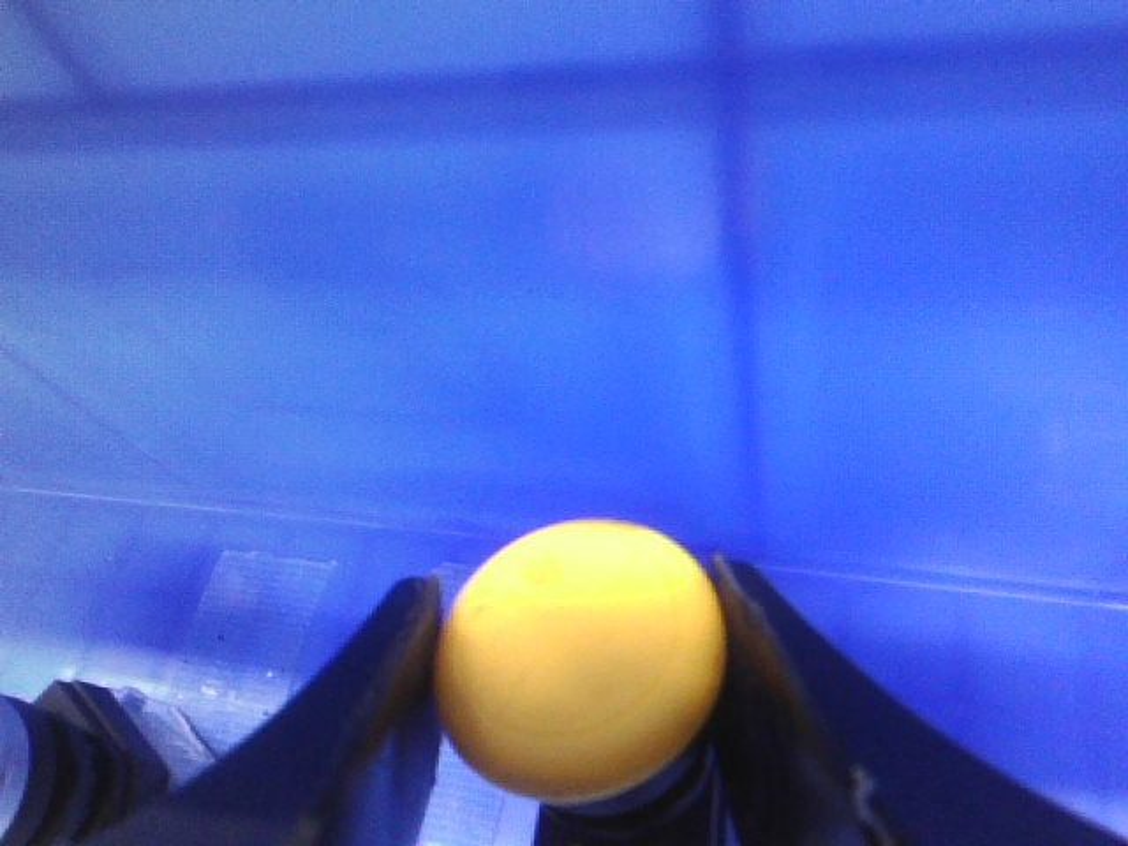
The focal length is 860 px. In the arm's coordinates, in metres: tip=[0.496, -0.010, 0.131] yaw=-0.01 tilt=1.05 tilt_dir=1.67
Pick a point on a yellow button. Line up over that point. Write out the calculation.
Yellow button: pixel (578, 658)
Spot straight below the gripper: (575, 639)
Gap right in the image ≈ 0.004 m
Gap up in the image ≈ -0.012 m
Image right, in the arm's axes = (cos(yaw), sin(yaw)) = (cos(-0.01), sin(-0.01)) = (1.000, -0.010)
Image up, in the arm's axes = (-sin(yaw), cos(yaw)) = (0.010, 1.000)
Move = gap right × image right + gap up × image up = 0.004 × (1.000, -0.010) + (-0.012) × (0.010, 1.000) = (0.004, -0.012) m
New position = tip + move = (0.496, -0.010) + (0.004, -0.012) = (0.500, -0.022) m
Length of the move = √(0.004² + (-0.012)²) = 0.013 m
Lined up to begin with (within 0.02 m)? 0.013 < 0.02, so yes
